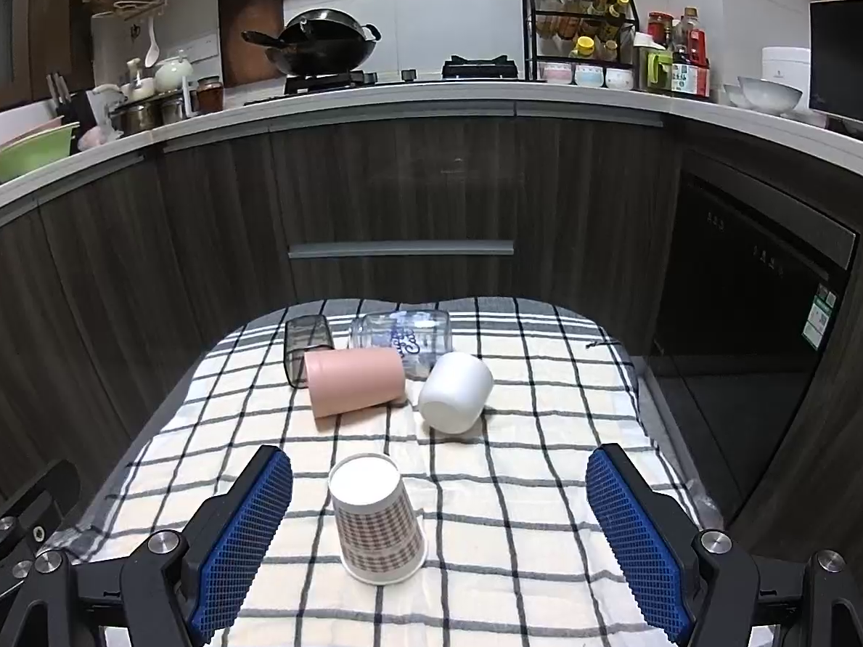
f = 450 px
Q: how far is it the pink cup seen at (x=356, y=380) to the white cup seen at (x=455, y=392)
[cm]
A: Roughly 10.8 cm.
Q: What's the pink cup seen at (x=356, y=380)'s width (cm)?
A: Roughly 6.6 cm.
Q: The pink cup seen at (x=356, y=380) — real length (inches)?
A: Roughly 4.1 in.
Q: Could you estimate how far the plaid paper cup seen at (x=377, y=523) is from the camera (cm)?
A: Roughly 28.2 cm.
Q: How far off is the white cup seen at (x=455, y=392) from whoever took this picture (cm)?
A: Roughly 43.2 cm.
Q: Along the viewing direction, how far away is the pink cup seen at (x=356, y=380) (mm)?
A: Roughly 465 mm.
